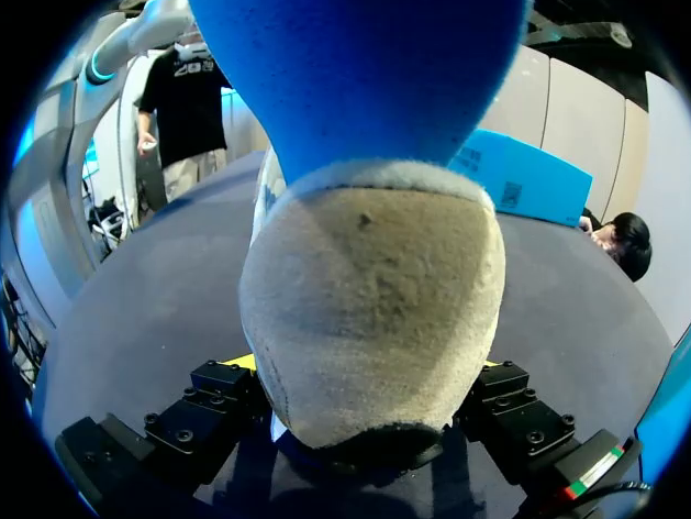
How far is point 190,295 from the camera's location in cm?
17.4

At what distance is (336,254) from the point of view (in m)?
0.05

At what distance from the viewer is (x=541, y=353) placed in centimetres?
12.2

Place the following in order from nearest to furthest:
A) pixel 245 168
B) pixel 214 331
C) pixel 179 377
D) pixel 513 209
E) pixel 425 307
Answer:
pixel 425 307 → pixel 179 377 → pixel 214 331 → pixel 513 209 → pixel 245 168

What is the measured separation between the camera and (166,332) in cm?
13.8

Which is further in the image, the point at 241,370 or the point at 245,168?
the point at 245,168

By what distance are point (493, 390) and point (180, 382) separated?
171 mm

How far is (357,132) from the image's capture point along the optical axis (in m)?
0.05

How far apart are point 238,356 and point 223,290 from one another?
0.07 metres

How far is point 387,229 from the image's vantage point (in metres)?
0.05

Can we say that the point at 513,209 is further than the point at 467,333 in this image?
Yes

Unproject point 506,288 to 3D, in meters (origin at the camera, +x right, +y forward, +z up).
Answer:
(0.157, 0.185, -0.028)

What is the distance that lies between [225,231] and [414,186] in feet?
0.91

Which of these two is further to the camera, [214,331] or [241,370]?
[214,331]

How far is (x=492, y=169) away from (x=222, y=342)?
0.45 meters

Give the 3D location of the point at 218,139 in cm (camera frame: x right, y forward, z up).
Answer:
(-62.1, 88.3, 57.9)

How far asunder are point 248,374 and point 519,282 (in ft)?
0.82

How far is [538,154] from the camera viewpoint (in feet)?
0.89

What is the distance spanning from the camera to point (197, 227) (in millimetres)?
281

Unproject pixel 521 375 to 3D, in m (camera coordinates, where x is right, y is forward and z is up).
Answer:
(0.062, 0.057, -0.041)

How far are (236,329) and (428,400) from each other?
0.469 feet

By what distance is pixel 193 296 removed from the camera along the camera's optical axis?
173mm

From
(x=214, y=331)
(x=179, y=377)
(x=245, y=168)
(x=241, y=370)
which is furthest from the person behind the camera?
(x=245, y=168)
